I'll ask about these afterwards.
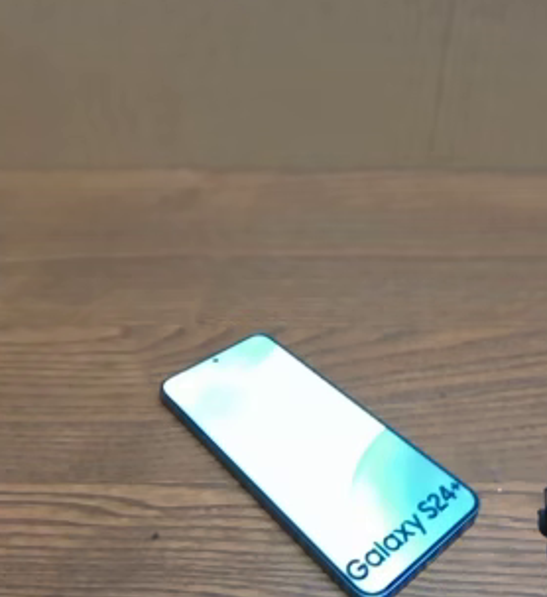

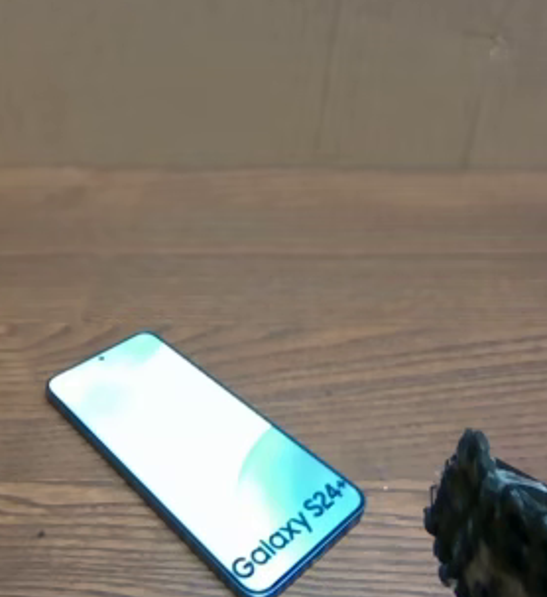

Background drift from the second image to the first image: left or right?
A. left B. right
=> B.
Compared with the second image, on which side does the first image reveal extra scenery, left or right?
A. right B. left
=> B.
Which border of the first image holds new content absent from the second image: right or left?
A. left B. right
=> A.
